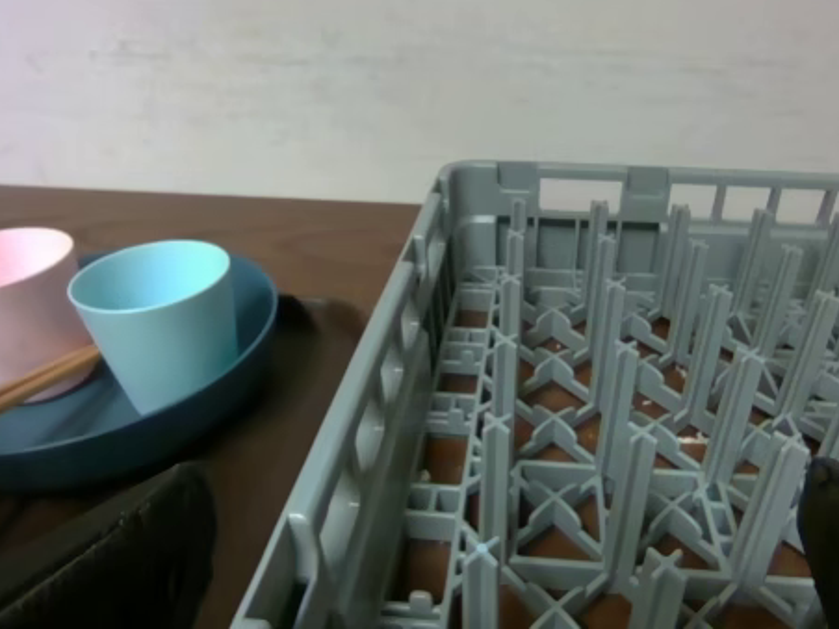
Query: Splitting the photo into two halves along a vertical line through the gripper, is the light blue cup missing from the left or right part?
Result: right
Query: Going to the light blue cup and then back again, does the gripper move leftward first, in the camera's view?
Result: yes
